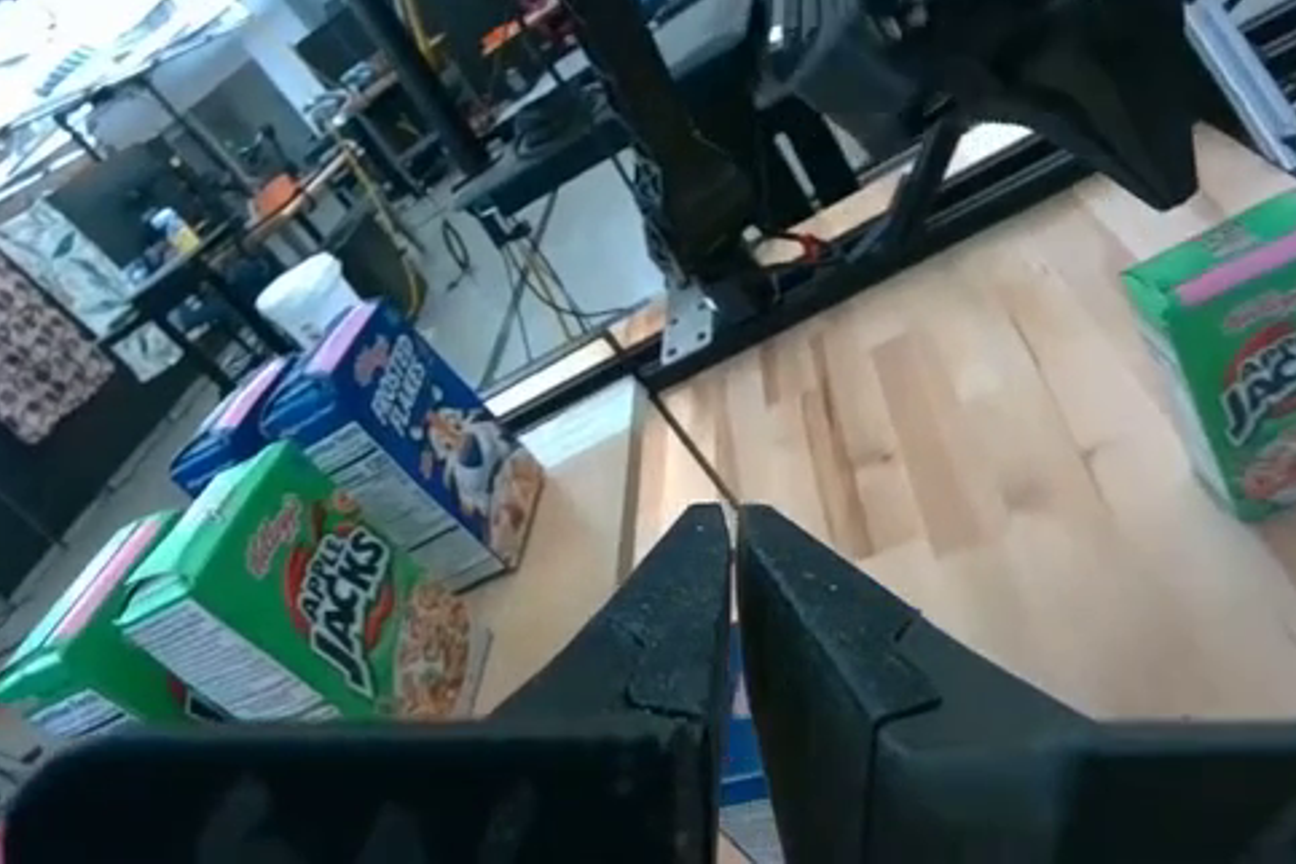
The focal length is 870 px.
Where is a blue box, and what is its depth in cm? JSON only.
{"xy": [379, 409], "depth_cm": 36.5}
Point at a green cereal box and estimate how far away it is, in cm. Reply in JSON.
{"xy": [1262, 309], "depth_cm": 31.9}
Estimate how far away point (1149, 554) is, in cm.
38.9
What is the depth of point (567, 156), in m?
1.121
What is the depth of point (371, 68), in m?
5.211
